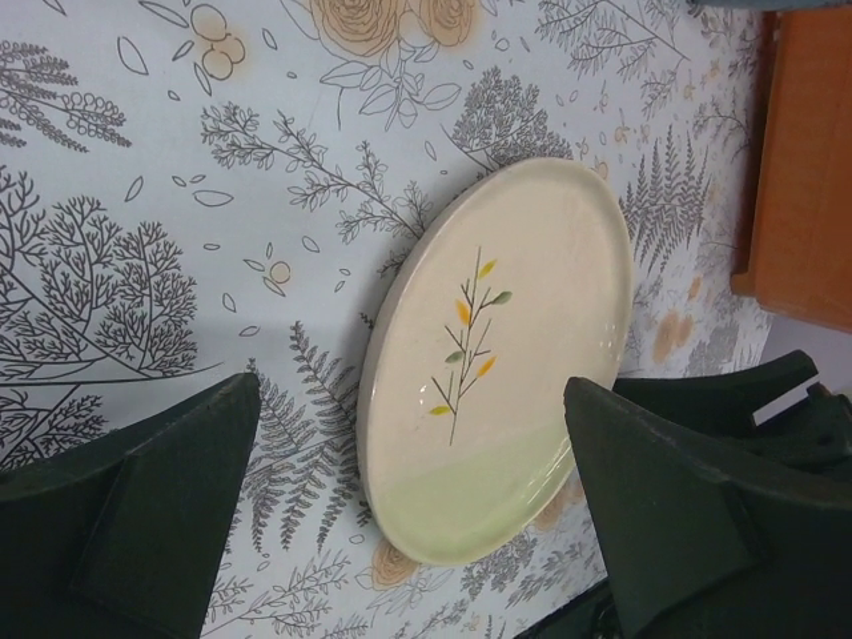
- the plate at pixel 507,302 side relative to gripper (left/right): Right
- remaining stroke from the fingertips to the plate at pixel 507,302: 3.3 in
